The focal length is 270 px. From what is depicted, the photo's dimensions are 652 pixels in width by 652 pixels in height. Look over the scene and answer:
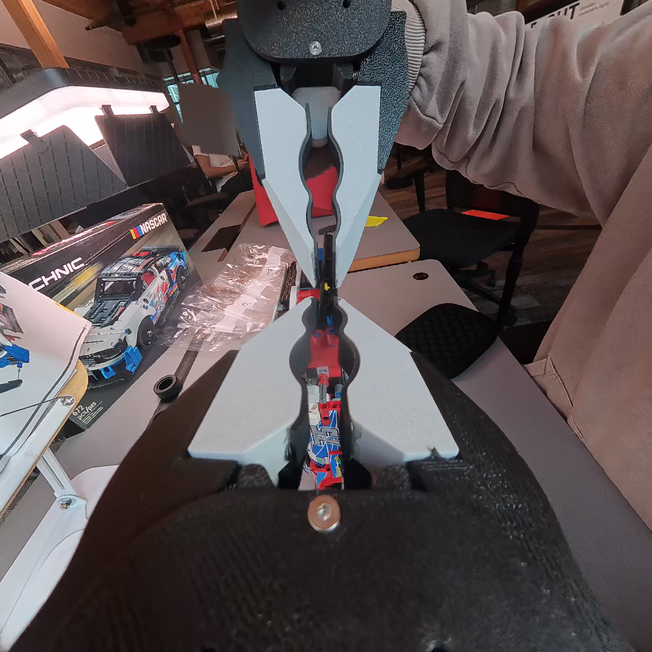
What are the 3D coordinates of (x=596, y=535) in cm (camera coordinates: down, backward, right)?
(19.9, -26.0, 25.8)

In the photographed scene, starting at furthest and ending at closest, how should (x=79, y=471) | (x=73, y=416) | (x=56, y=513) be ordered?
1. (x=73, y=416)
2. (x=79, y=471)
3. (x=56, y=513)

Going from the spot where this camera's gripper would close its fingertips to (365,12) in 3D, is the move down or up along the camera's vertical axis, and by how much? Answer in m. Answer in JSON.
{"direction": "up", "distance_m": 0.132}

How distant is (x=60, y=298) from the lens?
42.5 centimetres

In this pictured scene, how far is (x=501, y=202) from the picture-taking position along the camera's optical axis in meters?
1.31

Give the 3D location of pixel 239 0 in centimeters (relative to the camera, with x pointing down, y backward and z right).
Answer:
(-15.0, -12.6, -4.0)

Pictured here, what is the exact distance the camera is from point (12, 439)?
244mm

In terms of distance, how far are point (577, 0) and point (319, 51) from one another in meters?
0.74

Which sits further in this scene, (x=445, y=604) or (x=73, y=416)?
(x=73, y=416)

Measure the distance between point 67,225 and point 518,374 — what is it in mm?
814

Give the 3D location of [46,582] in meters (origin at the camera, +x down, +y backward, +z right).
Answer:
(0.282, -0.301, -0.308)

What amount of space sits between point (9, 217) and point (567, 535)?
0.74 meters

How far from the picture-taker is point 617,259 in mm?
270

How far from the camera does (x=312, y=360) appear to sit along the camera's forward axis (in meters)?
0.16

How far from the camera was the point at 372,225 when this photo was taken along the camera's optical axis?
34.57 inches

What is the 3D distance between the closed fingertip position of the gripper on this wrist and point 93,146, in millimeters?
366

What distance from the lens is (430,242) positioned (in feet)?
4.13

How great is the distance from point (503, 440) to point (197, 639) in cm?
7.0

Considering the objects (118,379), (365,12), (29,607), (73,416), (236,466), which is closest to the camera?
(236,466)

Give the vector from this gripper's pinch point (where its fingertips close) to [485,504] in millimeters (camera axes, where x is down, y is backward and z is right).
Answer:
(50, 98, 32)

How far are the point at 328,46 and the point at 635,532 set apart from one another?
1.491ft

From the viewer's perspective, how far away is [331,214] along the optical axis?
1021 mm

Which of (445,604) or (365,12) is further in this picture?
(365,12)

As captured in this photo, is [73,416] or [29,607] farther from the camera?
[73,416]

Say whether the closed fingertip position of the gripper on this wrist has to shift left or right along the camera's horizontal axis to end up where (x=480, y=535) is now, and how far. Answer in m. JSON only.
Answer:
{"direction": "right", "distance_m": 0.027}

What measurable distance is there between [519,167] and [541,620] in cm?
41.1

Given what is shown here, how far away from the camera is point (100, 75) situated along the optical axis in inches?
12.21
